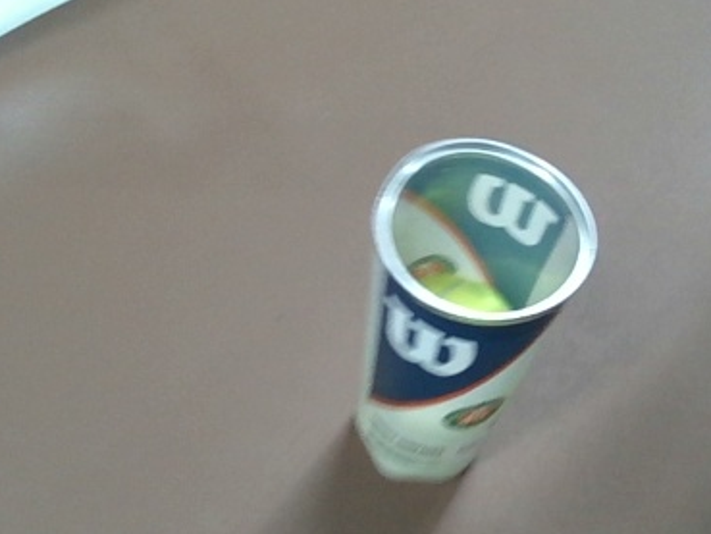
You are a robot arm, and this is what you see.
Give me the depth of the point at (x=293, y=407). Roughly is fine. Answer in a sentence.
It's roughly 43 cm from the lens.
How far off is the point at (x=10, y=457) from whoever took this picture? Roughly is fine. Answer in a sentence.
The depth is 41 cm.
Determine the distance from the point at (x=293, y=407) to the point at (x=195, y=413). Roughly is fine. Tell me briefly.
6 cm
Find the depth of the point at (x=276, y=280). Roughly is fine. Tell me briefly.
48 cm or so.
How far does the camera sit from the point at (x=480, y=467)? Roughly is fine. Answer in a sentence.
I'd say 42 cm.
I'd like the distance from the camera to the point at (x=228, y=392). Roughly is fine. Tell me briefly.
Close to 44 cm.
What distance separates the point at (x=195, y=413) from the camera? Roughly is fine. Tell me briefly.
Roughly 43 cm from the viewpoint.
